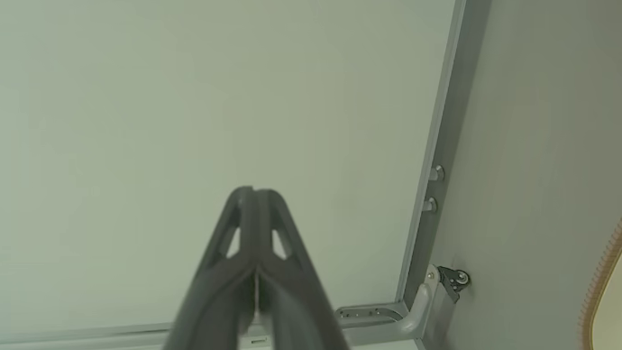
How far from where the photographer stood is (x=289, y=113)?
86.7cm

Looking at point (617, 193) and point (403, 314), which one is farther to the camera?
point (403, 314)

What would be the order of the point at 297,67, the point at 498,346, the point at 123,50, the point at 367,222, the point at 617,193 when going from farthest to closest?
the point at 367,222 → the point at 498,346 → the point at 297,67 → the point at 123,50 → the point at 617,193

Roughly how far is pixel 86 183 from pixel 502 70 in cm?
81.9

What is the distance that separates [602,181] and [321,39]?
473mm

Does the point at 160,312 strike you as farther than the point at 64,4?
Yes

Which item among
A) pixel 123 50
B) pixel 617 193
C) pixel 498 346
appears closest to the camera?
pixel 617 193

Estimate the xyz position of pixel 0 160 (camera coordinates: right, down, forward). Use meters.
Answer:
(-0.610, -0.028, 0.785)

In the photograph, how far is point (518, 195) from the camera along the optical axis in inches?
32.37

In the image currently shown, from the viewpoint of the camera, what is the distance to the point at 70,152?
81.0 centimetres

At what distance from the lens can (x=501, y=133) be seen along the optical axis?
0.856 metres

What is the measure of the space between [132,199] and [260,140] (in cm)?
30.3

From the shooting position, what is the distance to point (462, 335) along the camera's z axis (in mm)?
1045

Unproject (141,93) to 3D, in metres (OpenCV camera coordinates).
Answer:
(-0.315, -0.152, 0.782)

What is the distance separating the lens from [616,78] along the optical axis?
0.616m

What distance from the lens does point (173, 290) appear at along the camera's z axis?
103.3 cm

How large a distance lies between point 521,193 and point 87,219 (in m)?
0.839

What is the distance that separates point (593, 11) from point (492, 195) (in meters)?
0.368

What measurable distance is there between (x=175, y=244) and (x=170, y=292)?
149 mm

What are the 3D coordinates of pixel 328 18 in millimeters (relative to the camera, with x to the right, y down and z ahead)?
(30, -276, 787)

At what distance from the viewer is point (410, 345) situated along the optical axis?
107.0 cm

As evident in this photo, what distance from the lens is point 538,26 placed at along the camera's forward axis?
2.430ft

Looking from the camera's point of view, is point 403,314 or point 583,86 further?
point 403,314
